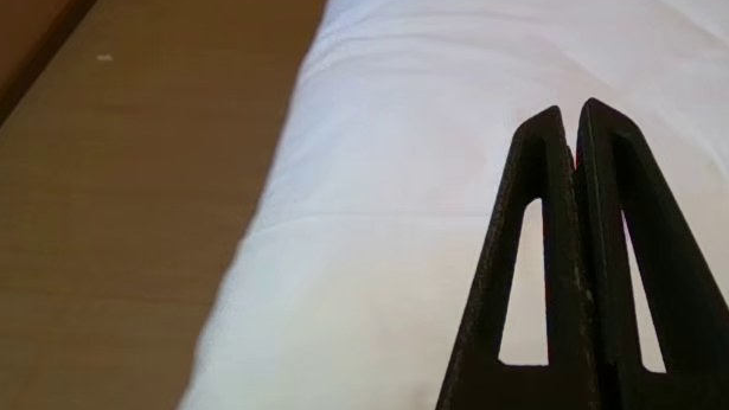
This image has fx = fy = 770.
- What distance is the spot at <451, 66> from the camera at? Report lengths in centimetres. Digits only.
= 53.6
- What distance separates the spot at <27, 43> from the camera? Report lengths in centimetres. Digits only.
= 150.9
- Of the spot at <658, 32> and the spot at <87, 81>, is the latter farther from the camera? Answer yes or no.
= yes
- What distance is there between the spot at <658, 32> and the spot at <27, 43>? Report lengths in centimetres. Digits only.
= 127.5
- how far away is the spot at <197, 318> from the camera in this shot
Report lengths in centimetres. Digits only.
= 113.4
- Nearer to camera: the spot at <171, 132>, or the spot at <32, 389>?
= spot at <32, 389>
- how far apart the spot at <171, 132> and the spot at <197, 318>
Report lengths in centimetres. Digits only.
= 40.6
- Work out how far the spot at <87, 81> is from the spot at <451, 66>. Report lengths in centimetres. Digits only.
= 113.5
